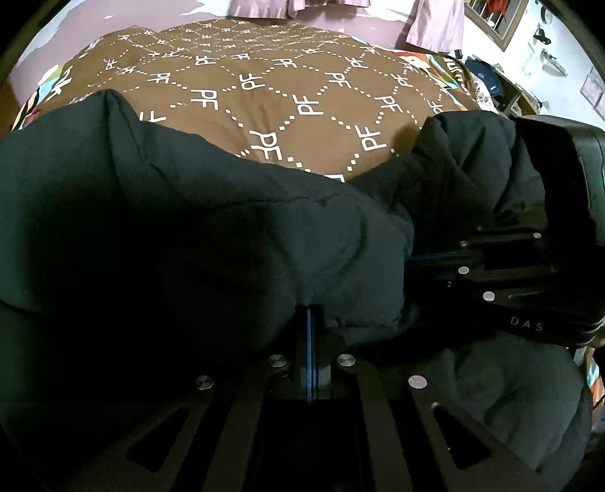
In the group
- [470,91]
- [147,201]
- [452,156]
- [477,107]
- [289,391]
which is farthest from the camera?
[470,91]

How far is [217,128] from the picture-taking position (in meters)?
0.157

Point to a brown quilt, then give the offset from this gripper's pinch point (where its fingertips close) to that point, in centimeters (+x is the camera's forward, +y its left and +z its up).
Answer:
(302, 98), offset (7.0, 0.1, 19.5)

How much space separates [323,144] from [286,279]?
5.60 inches

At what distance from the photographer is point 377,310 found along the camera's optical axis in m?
0.127

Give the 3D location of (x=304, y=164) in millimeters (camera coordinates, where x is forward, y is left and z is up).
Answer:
(185, -1, 76)

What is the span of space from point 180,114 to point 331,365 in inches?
7.84

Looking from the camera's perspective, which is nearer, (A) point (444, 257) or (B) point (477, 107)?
(A) point (444, 257)

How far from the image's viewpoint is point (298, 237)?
0.365 feet

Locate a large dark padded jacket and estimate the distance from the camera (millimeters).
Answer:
(212, 235), 105 millimeters

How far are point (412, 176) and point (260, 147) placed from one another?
12.5 cm

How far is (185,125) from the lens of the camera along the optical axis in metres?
0.140

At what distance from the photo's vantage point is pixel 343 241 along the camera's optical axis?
12.3 cm

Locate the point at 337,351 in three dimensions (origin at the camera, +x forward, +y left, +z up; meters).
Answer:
(0.091, -0.014, -0.040)

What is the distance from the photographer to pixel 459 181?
14.9 centimetres

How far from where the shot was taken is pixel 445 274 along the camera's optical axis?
124 mm

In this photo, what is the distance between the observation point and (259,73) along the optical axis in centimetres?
20.3

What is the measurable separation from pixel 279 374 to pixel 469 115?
0.939 feet

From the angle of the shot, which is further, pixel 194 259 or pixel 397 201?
pixel 397 201
